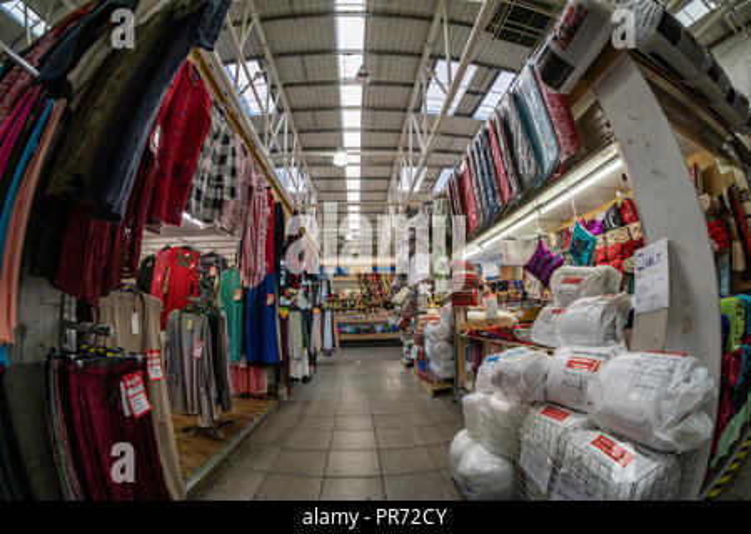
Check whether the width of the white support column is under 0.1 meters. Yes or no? No.
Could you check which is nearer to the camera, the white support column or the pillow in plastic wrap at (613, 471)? The pillow in plastic wrap.
